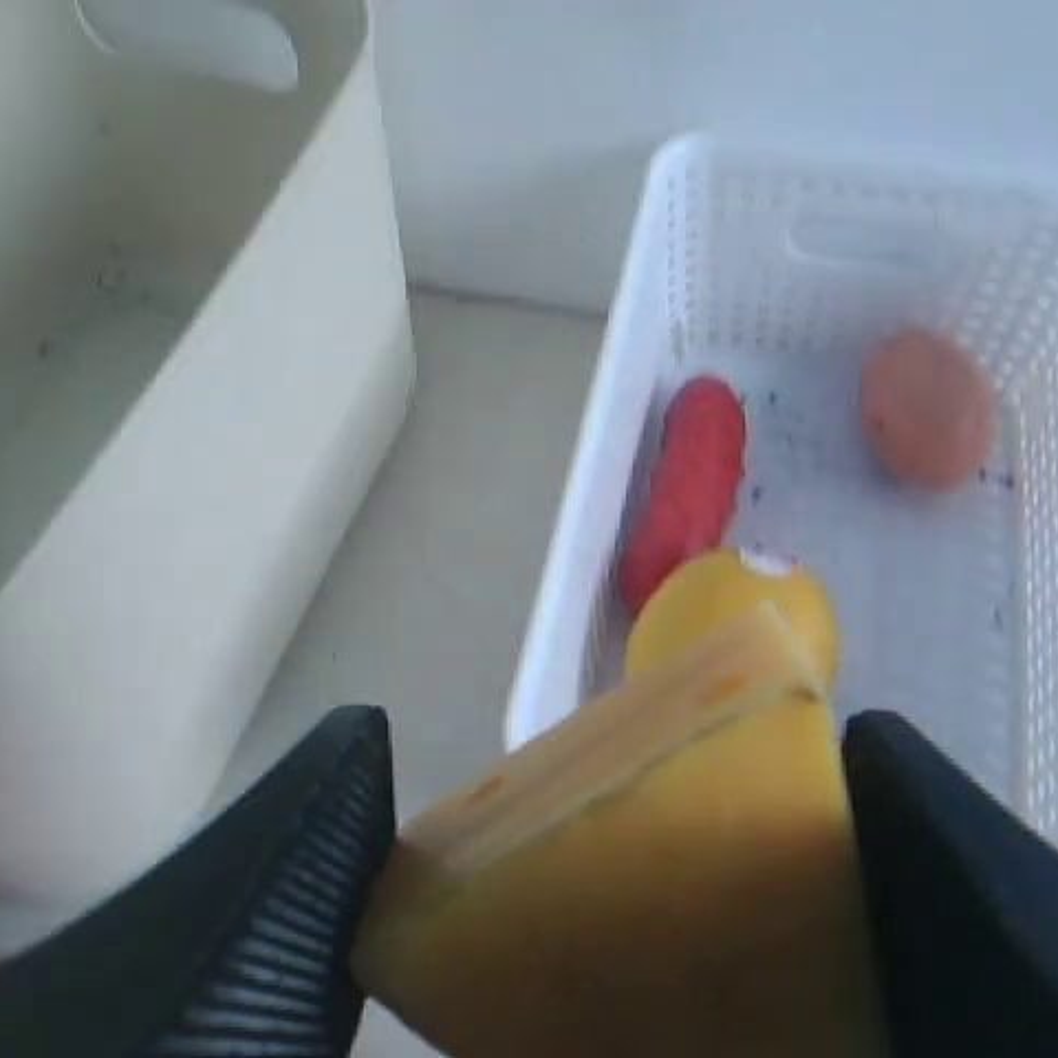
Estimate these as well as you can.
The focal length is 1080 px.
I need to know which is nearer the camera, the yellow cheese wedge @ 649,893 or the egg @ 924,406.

I'd say the yellow cheese wedge.

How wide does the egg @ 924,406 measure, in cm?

Looks like 5.4 cm.

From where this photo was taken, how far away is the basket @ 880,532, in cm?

Somewhere near 36.4 cm.

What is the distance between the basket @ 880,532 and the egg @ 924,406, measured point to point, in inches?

That's roughly 1.7 in.

